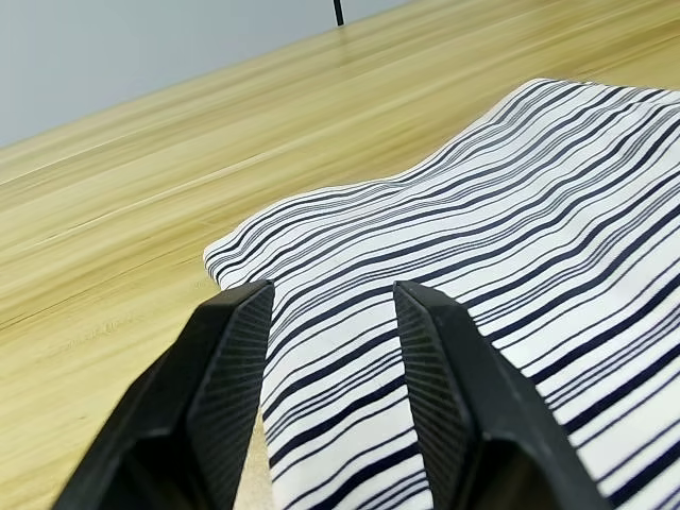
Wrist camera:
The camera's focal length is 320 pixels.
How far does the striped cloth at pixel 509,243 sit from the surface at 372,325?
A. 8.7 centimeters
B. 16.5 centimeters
A
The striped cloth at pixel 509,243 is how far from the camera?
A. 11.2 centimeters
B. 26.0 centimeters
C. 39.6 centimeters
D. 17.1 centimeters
D
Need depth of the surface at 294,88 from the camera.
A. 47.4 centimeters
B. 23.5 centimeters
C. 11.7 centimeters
A
